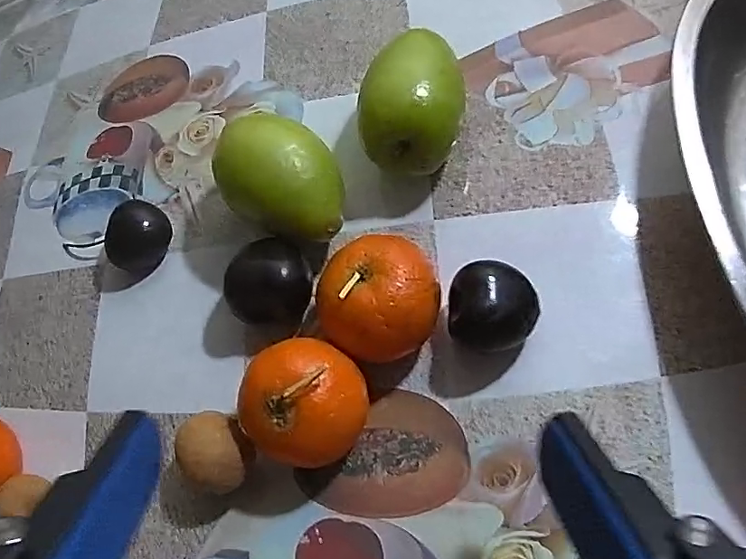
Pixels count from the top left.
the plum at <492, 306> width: 2.6 cm
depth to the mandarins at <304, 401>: 14.0 cm
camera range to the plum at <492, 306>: 14.8 cm
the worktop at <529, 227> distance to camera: 17.5 cm
